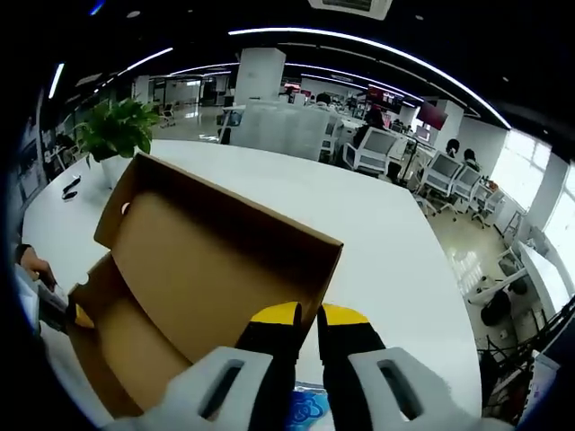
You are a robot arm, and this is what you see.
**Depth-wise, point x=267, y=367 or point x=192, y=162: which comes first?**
point x=267, y=367

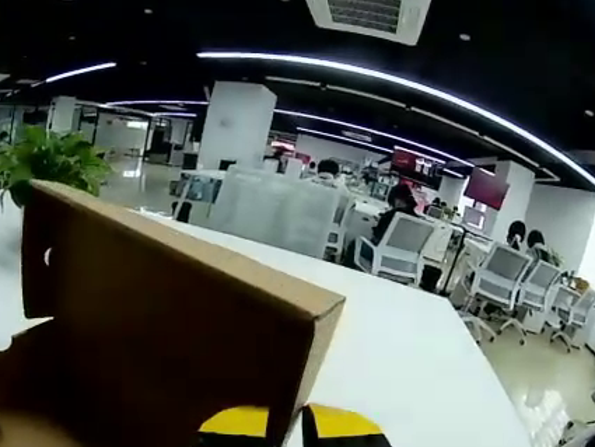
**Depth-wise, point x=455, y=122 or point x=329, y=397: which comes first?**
point x=329, y=397

